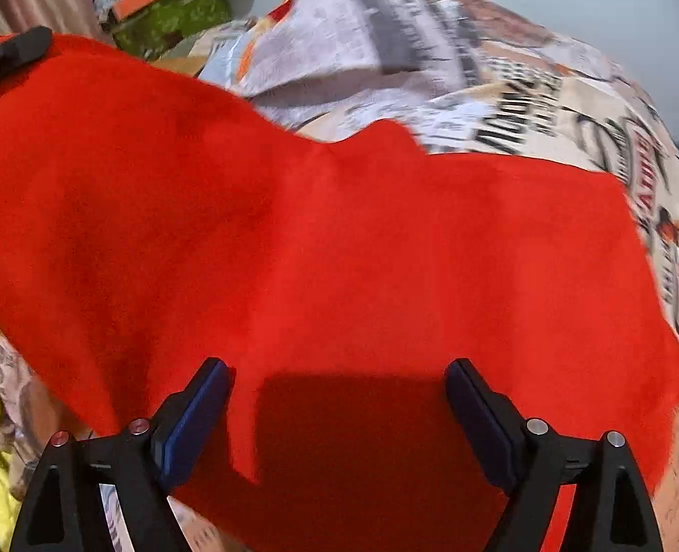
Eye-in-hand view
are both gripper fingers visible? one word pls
Yes
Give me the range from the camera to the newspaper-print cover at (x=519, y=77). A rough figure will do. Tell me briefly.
It's roughly 0.28 m from the lens.
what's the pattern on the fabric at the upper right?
newspaper-style printed lettering
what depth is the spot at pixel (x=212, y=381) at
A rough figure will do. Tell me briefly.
About 0.09 m.
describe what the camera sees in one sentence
A red cloth is spread over fabric with printed lettering, with two dark gripper fingers reaching in from the bottom of the view.
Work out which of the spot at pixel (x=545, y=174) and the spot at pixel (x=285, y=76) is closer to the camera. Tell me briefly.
That's the spot at pixel (x=545, y=174).
